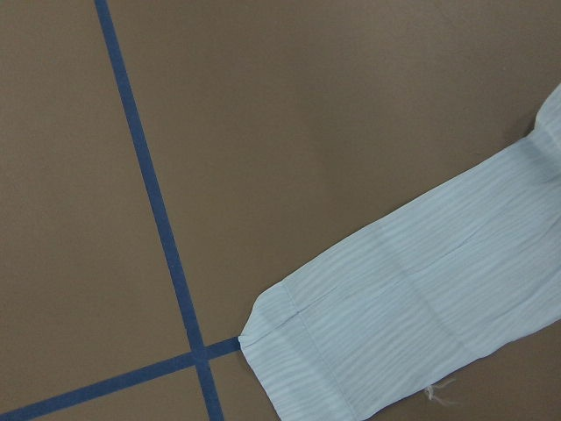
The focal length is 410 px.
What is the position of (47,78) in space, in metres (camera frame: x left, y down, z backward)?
(0.190, -0.109, -0.331)

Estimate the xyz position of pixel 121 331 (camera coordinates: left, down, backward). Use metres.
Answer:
(0.117, 0.087, -0.299)

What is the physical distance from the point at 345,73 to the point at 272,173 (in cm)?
10.6

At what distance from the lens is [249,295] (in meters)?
0.307

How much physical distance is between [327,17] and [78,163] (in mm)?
238

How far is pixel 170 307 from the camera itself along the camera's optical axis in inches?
11.94

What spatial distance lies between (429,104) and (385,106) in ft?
0.121

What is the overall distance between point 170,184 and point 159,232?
3.9cm

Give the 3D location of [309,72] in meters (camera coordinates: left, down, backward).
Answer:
(-0.024, -0.117, -0.339)

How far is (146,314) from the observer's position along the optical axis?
0.302m

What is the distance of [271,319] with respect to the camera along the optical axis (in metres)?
0.301

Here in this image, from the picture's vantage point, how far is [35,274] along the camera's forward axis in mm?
304

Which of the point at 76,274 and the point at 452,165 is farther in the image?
the point at 452,165

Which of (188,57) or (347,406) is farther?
(188,57)

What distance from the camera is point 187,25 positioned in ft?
1.124

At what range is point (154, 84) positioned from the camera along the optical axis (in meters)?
0.332

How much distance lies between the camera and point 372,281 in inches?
12.15

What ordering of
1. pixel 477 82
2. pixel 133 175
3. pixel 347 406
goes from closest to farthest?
pixel 347 406 < pixel 133 175 < pixel 477 82

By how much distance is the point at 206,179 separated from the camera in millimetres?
320

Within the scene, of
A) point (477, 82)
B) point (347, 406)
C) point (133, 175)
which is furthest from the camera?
point (477, 82)

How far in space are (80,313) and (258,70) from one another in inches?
9.22

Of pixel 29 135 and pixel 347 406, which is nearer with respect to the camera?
pixel 347 406

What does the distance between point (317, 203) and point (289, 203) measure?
0.022 meters
